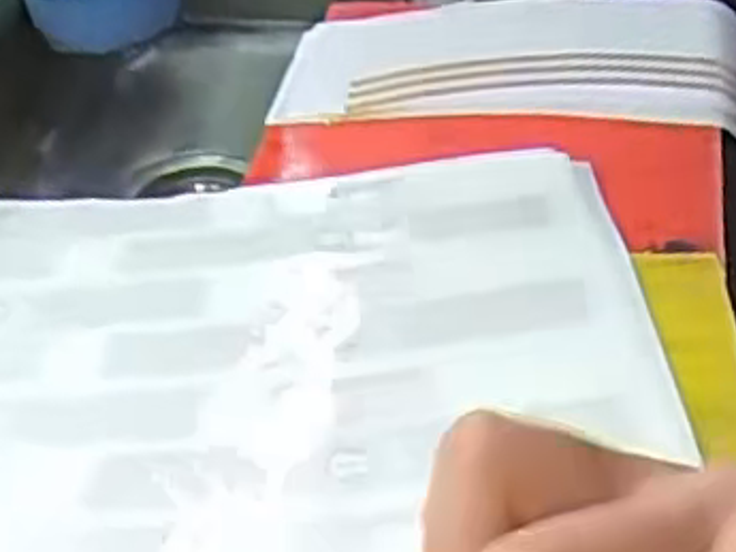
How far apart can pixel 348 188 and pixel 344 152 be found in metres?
0.058

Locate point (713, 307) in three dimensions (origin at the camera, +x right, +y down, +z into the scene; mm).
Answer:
(135, 13, 480)

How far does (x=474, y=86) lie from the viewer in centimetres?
62.1

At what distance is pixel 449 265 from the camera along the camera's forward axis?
0.495m

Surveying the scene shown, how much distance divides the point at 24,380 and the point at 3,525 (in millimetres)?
72

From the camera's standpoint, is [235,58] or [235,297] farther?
[235,58]

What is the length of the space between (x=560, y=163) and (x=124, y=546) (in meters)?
0.273

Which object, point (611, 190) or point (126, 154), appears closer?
point (611, 190)

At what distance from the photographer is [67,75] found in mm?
837

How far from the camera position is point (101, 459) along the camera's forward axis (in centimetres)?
42.9

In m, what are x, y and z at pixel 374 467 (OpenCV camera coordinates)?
(0.002, 0.067, 0.416)

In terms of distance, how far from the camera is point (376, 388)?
1.449ft

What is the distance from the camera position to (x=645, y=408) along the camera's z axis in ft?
1.426

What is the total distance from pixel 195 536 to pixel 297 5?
59.0cm

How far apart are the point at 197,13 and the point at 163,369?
20.24 inches

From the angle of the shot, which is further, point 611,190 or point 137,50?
point 137,50

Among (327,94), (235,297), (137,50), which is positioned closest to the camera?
(235,297)

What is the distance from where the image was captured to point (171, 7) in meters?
0.810

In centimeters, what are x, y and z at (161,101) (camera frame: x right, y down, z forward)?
(-14.7, -12.4, 85.3)

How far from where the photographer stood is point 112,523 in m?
0.405

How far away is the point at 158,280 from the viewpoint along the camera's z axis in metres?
0.505

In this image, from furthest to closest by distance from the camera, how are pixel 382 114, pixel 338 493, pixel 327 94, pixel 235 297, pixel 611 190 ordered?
pixel 327 94
pixel 382 114
pixel 611 190
pixel 235 297
pixel 338 493

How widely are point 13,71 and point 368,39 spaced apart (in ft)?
0.936
